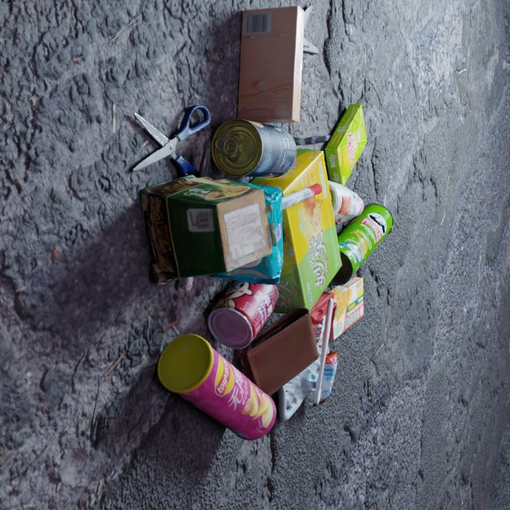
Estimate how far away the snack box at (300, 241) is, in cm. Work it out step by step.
Edges: (297, 150), (321, 294)
Actual size across the line of sight ≈ 22.2 cm
Apparent size = √((321 - 297)² + (294 - 150)²) = 146 px
Focal length ≈ 780 px
Distance from the camera = focal length · actual size / apparent size = 780 · 22.2 / 146 = 118.6 cm
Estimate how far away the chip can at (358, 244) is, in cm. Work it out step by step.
Edges: (390, 212), (331, 284)
Actual size across the line of sight ≈ 17.1 cm
Apparent size = √((390 - 331)² + (284 - 212)²) = 93 px
Distance from the camera = focal length · actual size / apparent size = 780 · 17.1 / 93 = 143.4 cm
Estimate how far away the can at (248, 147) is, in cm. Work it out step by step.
Edges: (211, 147), (296, 147)
Actual size across the line of sight ≈ 11.5 cm
Apparent size = 296 - 211 = 85 px
Distance from the camera = focal length · actual size / apparent size = 780 · 11.5 / 85 = 105.5 cm
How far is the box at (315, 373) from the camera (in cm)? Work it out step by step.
Edges: (331, 292), (282, 420)
Actual size across the line of sight ≈ 22.5 cm
Apparent size = √((331 - 282)² + (420 - 292)²) = 137 px
Distance from the camera = focal length · actual size / apparent size = 780 · 22.5 / 137 = 128.1 cm
